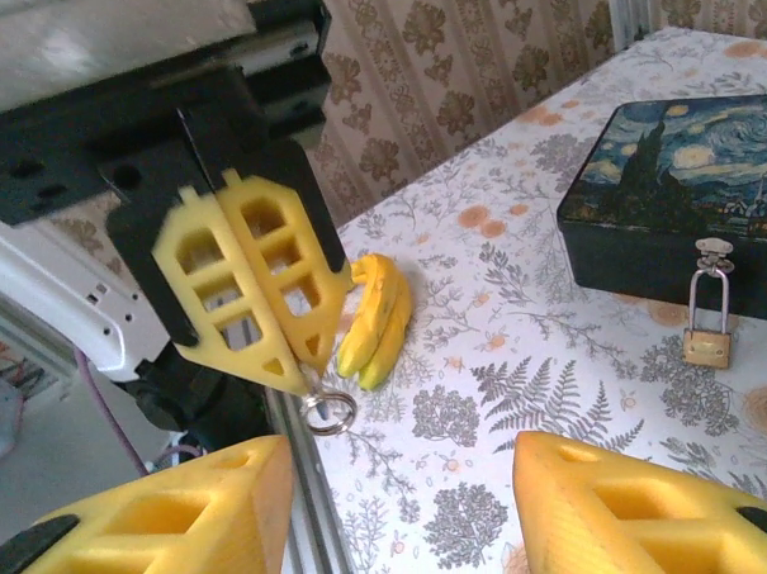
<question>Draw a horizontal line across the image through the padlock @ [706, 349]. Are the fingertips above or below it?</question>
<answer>The fingertips appear below the padlock @ [706, 349] in the image.</answer>
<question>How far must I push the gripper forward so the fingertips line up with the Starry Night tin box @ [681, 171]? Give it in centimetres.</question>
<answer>32.1 cm ahead.</answer>
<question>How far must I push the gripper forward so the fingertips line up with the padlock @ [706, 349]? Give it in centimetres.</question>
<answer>22.8 cm ahead.</answer>
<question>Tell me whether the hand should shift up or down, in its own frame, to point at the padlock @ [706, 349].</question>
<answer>The gripper should go down.</answer>
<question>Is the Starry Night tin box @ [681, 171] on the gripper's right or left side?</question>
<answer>Right!</answer>
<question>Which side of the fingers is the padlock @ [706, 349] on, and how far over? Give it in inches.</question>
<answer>Something like 8.9 in to the right.</answer>
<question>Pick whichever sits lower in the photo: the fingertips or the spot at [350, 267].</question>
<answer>In the photo, the fingertips appear lower than the spot at [350, 267].</answer>
